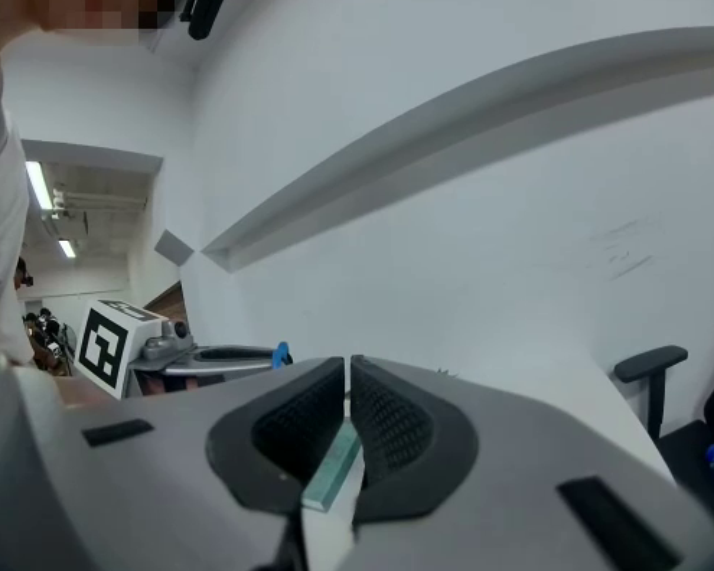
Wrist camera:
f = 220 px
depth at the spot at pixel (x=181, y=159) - 903 millimetres.
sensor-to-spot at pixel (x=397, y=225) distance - 607 millimetres.
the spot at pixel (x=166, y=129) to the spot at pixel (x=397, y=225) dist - 1492 millimetres.
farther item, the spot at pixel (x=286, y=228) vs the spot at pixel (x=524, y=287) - The spot at pixel (x=286, y=228).
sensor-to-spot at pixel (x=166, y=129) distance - 831 millimetres.
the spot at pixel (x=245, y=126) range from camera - 671 millimetres.
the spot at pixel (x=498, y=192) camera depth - 462 millimetres.
